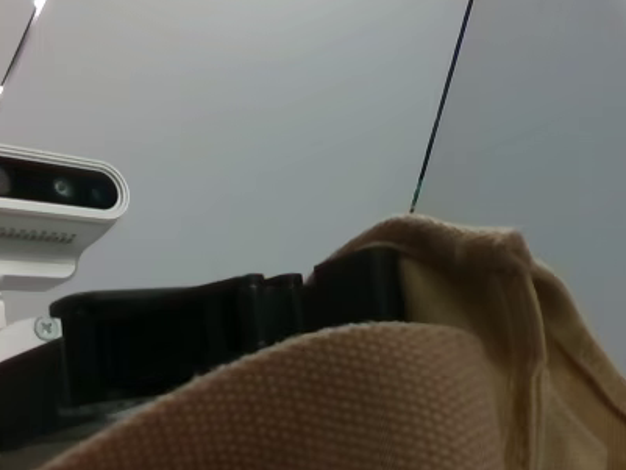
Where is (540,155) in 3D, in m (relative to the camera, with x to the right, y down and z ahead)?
(0.193, -0.068, 0.791)

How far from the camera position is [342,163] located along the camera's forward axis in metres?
0.90

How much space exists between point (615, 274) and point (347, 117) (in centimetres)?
32.7

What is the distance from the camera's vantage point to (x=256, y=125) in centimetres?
86.5

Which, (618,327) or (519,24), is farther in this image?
(519,24)

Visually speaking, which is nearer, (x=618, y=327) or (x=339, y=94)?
(x=618, y=327)

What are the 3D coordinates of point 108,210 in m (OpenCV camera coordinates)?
(-0.074, -0.009, 0.353)

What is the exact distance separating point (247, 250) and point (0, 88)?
23.9 centimetres

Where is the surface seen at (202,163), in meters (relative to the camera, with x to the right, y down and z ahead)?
(-0.097, -0.063, 0.843)

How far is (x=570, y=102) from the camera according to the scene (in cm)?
78.9

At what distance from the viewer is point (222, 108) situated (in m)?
0.85

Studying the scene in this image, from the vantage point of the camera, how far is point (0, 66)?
79.3 cm

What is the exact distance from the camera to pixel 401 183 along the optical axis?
91.6 centimetres

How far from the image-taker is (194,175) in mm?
839

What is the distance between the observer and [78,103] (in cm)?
80.8

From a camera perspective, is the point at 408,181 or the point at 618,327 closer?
the point at 618,327

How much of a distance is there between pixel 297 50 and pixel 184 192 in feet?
0.57

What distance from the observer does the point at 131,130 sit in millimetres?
822

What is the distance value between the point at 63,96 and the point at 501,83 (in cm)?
38.7

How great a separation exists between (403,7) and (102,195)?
647 millimetres

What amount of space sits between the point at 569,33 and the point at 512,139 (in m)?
0.11
